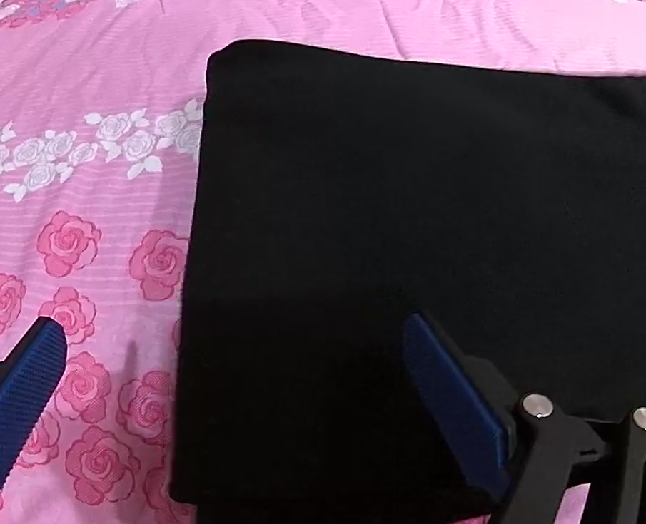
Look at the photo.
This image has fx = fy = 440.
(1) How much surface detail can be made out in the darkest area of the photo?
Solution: Very little; it's nearly uniform
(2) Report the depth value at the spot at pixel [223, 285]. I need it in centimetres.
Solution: Approximately 14.8 cm.
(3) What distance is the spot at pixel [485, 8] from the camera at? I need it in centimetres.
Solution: I'd say 34.3 cm.
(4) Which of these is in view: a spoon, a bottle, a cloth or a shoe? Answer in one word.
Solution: Cloth
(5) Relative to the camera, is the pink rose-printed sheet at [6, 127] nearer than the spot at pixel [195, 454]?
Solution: No.
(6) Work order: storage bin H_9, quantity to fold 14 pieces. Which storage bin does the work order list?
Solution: The work order lists storage bin H_9.
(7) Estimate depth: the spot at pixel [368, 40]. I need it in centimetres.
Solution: The camera is 30.5 cm from the spot at pixel [368, 40].
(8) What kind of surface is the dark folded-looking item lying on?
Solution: It is lying on a pink fabric with a floral print.
